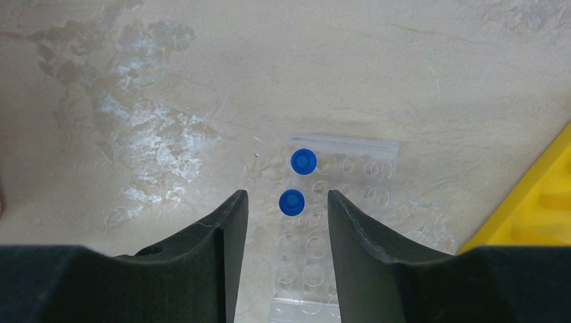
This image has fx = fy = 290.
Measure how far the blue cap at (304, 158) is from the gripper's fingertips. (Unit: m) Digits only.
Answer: 0.021
